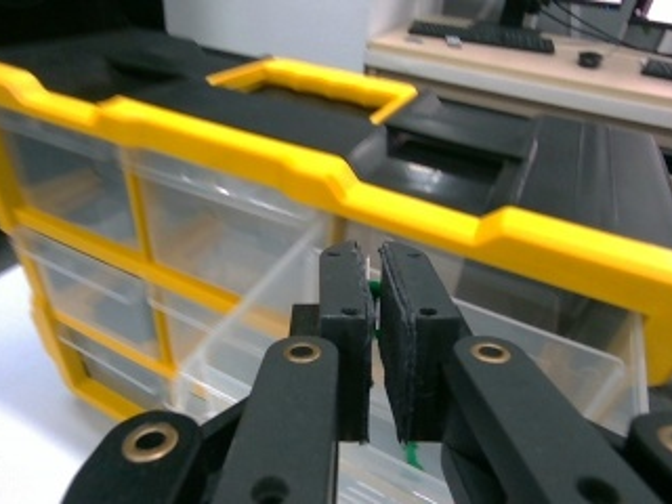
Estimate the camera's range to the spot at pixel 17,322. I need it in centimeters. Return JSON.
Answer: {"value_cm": 51.3}
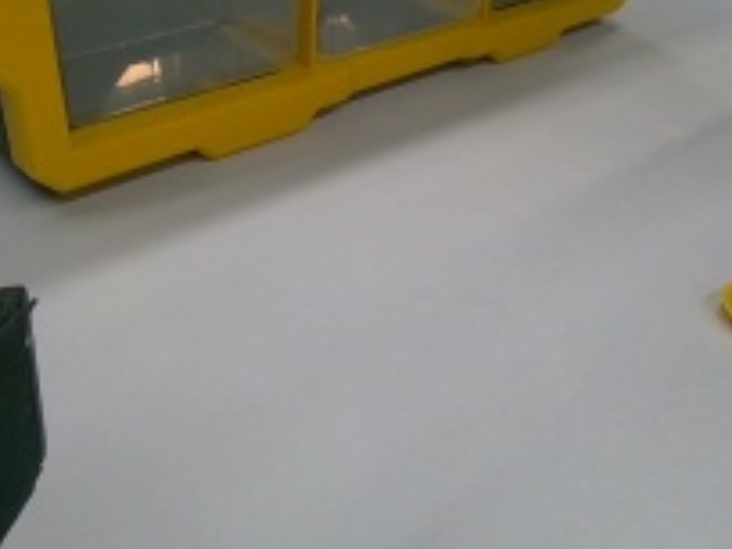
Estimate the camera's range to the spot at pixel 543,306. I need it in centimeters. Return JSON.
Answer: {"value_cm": 27.0}
